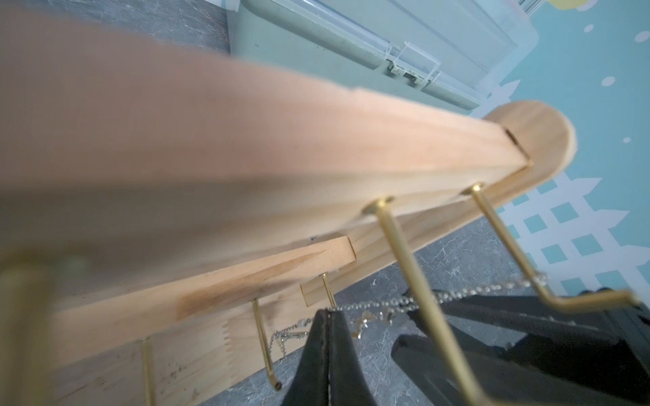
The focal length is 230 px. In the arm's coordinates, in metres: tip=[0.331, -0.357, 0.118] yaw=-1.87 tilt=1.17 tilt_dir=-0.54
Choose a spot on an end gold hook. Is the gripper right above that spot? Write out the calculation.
End gold hook: pixel (510, 243)
Going straight down, the gripper lands at: (264, 346)
Offset right in the picture ≈ 0.017 m
Offset up in the picture ≈ 0.010 m
Picture right, in the arm's axes = (cos(yaw), sin(yaw)) = (cos(-1.87), sin(-1.87)) = (-0.295, -0.956)
Picture up, in the arm's axes = (-sin(yaw), cos(yaw)) = (0.956, -0.295)
Move = offset right * picture right + offset up * picture up = 0.017 * (-0.295, -0.956) + 0.010 * (0.956, -0.295) = (0.005, -0.019) m
Target = tip + move = (0.331, -0.357) + (0.005, -0.019) = (0.336, -0.376) m
Length of the move = sqrt(0.005^2 + (-0.019)^2) = 0.01965 m
Lined up (within 0.02 m)? 0.01965 < 0.02, so yes
